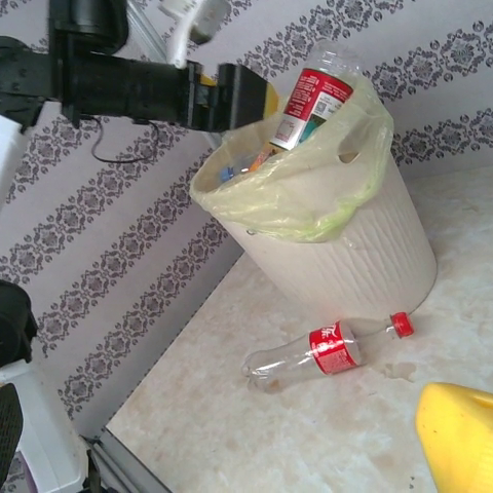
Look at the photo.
Please report the distance between the fingertips and the round cream bag-lined bin located at [324, 216]. Roughly is fine.
Answer: Roughly 16 inches
